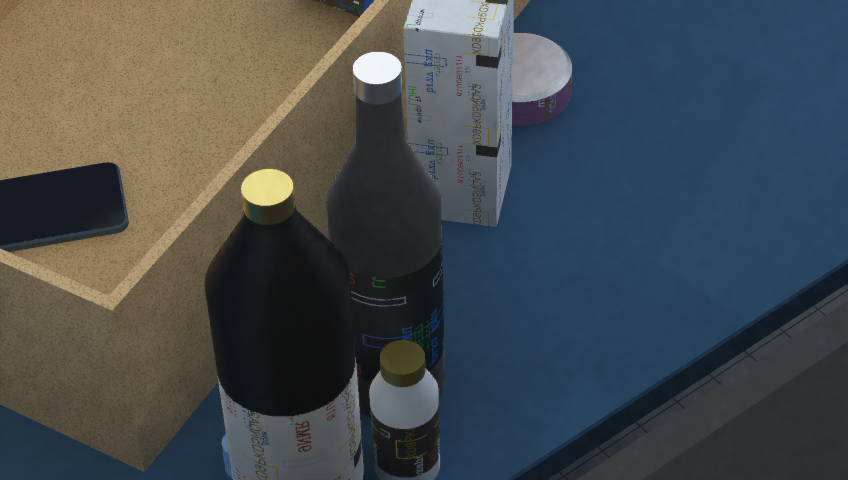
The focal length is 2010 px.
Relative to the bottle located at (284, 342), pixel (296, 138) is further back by 0.24 m.
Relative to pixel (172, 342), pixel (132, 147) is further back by 0.26 m.
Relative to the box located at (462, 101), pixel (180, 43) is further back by 0.24 m.
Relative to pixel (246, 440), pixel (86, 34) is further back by 0.46 m.
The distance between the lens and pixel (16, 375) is 1.41 m.
